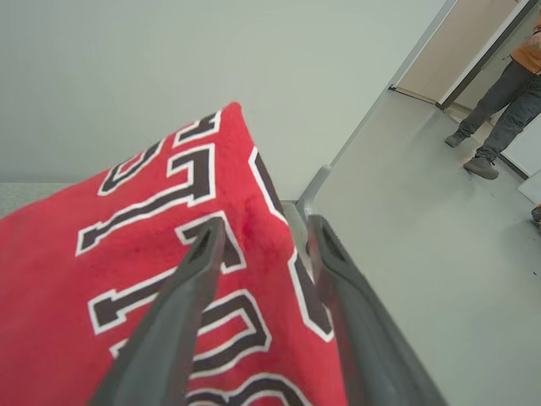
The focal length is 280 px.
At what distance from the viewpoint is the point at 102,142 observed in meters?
0.518

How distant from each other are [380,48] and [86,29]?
0.558 meters

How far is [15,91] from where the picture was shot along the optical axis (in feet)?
1.311

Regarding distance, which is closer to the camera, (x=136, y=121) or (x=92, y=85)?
(x=92, y=85)

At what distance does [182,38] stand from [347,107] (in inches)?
17.03

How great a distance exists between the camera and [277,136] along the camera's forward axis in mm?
697

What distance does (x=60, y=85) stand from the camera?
16.57 inches

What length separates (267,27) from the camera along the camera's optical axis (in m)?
0.494

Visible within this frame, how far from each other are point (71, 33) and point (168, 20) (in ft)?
0.468

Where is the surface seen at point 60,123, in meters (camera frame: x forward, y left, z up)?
(0.462, 0.371, 0.140)

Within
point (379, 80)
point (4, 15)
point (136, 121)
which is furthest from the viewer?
point (379, 80)

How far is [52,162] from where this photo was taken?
0.504 m

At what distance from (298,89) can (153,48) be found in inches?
12.20

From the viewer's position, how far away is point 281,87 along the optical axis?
0.595 metres

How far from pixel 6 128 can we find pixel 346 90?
27.06 inches

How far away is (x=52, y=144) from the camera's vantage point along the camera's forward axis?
0.481 meters

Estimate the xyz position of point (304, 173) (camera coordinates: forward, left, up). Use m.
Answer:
(0.848, -0.103, 0.089)

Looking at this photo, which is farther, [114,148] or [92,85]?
[114,148]

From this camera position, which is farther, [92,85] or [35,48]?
[92,85]

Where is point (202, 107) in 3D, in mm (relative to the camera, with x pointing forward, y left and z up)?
(554, 139, 193)

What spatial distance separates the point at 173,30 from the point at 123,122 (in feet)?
0.625

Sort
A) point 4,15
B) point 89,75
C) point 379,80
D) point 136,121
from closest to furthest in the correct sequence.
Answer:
1. point 4,15
2. point 89,75
3. point 136,121
4. point 379,80

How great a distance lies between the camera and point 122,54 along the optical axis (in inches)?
16.91
